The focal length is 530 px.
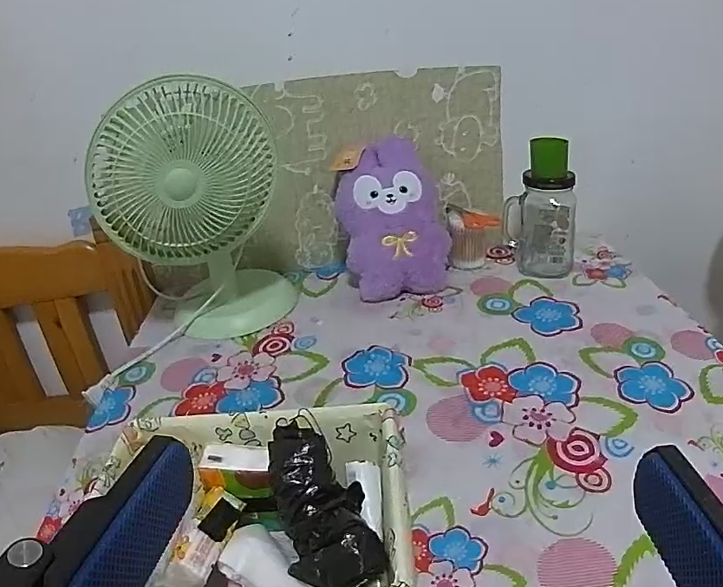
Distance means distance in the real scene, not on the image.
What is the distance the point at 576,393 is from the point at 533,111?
457mm

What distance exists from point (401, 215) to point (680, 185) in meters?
0.523

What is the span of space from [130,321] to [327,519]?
61.5 cm

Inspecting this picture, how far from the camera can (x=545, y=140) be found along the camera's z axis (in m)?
0.641

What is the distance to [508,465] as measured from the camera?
408mm

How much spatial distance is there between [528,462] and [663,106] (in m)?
0.664

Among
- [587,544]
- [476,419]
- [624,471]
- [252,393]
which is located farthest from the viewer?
[252,393]

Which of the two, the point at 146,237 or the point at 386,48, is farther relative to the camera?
the point at 386,48

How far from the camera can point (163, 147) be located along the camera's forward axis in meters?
0.511

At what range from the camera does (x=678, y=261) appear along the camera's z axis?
2.834 feet

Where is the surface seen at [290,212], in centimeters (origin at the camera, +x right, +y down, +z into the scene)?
(-10.6, -11.9, 78.4)

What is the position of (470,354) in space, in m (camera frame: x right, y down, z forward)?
(0.116, 0.065, 0.561)

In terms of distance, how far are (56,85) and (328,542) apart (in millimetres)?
735

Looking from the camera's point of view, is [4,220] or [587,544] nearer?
[587,544]

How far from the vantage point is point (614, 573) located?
0.296 meters

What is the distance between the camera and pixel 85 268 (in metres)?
0.748

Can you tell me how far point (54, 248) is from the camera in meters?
0.738

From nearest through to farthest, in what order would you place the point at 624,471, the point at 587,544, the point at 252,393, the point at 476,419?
the point at 587,544 < the point at 624,471 < the point at 476,419 < the point at 252,393

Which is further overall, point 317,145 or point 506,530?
point 317,145

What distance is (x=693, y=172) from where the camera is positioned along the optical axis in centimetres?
79.2

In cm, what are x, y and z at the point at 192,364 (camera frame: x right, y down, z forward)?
(-20.0, 8.3, 60.4)

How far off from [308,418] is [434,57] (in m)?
0.558

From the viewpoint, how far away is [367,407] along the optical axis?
349mm
